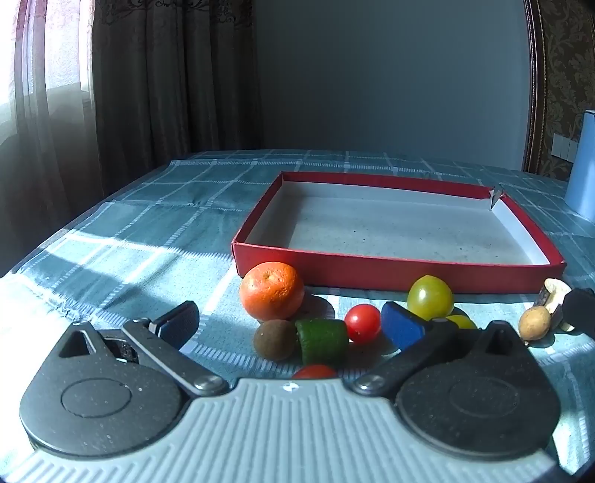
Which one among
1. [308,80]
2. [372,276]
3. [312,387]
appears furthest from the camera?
[308,80]

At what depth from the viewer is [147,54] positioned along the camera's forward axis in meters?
0.654

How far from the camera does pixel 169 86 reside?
0.733 m

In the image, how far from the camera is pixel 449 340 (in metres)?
0.079

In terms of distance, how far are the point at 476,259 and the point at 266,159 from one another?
41.8cm

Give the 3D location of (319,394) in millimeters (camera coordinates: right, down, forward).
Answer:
(7, 38, 59)

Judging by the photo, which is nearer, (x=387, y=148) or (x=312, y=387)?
(x=312, y=387)

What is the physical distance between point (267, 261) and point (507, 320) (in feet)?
0.664

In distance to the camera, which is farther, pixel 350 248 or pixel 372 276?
pixel 350 248

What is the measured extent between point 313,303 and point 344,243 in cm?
8.6

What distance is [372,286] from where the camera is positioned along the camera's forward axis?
20.7cm

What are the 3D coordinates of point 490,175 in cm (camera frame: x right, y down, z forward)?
(44.7, -13.6, 49.4)

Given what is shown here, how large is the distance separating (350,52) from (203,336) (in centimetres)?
122.5

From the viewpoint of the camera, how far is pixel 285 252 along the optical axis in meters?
0.203

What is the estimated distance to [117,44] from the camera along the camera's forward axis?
59.5 cm

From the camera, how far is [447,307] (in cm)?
15.9

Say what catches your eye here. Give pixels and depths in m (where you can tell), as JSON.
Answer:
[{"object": "red tomato", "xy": [362, 321], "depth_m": 0.160}, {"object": "green tomato", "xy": [429, 297], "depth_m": 0.163}, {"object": "brown kiwi", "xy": [276, 338], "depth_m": 0.150}, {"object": "shallow red box", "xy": [389, 269], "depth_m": 0.193}, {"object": "tan fruit", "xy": [533, 321]}]

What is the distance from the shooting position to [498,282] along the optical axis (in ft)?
0.594
